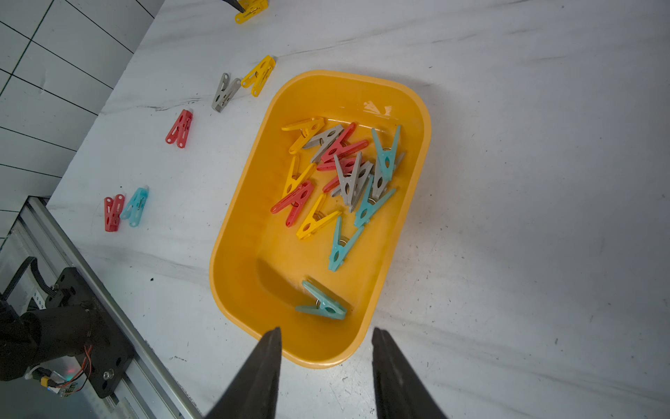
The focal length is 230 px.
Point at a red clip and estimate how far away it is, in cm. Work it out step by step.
Position in the image: (179, 128)
Endpoints: (175, 143), (187, 110)
Apparent size = √((187 − 175)² + (143 − 110)²) = 35 px
Actual size ≈ 5.3 cm
Distance from the camera = focal length × actual size / apparent size = 230 × 5.3 / 35 = 34.8 cm
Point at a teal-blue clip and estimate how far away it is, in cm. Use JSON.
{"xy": [134, 207], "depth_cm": 36.2}
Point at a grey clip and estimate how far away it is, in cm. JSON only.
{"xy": [225, 92], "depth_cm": 35.3}
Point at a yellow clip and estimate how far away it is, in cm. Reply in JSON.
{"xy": [258, 74], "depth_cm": 34.1}
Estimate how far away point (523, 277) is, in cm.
21.4
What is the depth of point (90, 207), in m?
0.41
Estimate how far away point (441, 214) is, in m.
0.24
